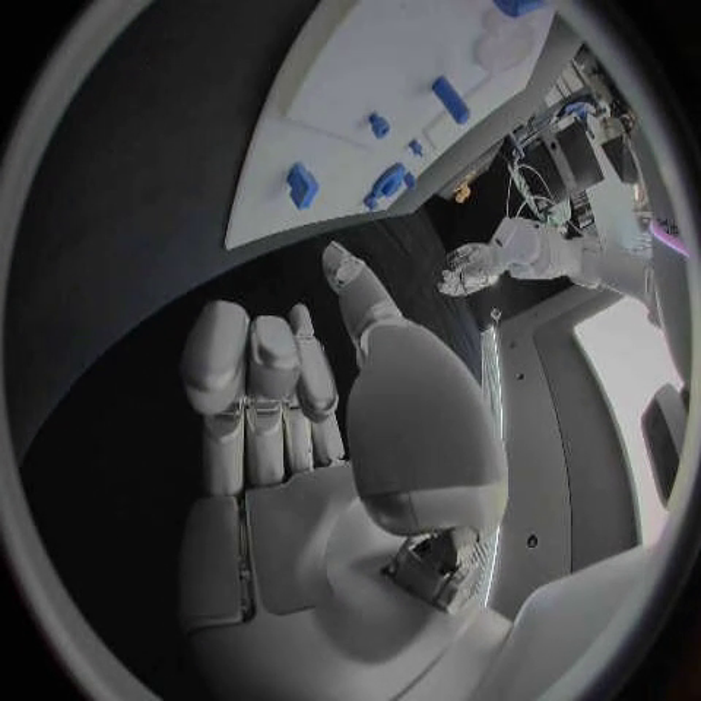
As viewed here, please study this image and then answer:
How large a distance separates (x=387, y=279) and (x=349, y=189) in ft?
2.907

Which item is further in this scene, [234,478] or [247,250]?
[247,250]

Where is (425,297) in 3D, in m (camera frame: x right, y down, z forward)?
(0.582, -0.310, 1.343)

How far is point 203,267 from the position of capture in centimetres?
16.0

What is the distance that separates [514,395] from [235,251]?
2188mm

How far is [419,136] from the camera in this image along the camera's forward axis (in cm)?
19.4

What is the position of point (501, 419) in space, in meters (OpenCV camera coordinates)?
(1.369, 0.486, 1.375)

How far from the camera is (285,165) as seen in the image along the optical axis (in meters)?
0.125

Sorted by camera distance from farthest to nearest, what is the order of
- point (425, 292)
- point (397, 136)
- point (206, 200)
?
point (425, 292) > point (397, 136) > point (206, 200)

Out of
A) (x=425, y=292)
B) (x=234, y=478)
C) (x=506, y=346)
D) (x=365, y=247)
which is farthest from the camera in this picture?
(x=506, y=346)

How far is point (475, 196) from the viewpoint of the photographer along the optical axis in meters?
1.858

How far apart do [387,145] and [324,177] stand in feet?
0.282

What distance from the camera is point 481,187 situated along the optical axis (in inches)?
69.90

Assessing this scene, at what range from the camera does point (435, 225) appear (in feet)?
7.438

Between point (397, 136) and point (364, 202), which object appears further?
point (364, 202)

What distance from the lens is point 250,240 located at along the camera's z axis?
17.7 cm

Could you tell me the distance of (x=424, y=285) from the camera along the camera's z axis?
1397 millimetres

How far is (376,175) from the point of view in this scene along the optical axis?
0.239 metres

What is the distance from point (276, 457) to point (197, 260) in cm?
16.0

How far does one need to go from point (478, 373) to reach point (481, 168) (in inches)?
60.60

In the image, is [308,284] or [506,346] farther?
[506,346]

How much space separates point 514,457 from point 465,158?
5.231 feet

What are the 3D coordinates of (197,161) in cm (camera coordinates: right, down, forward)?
(-8.6, -8.9, 7.5)
